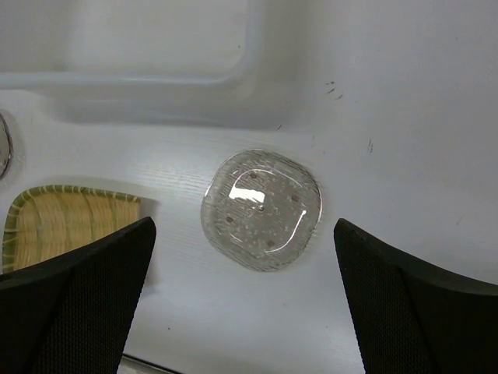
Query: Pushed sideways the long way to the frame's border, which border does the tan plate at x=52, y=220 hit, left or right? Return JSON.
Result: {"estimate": "right"}
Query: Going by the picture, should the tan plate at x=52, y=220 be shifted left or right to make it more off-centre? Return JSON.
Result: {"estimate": "left"}
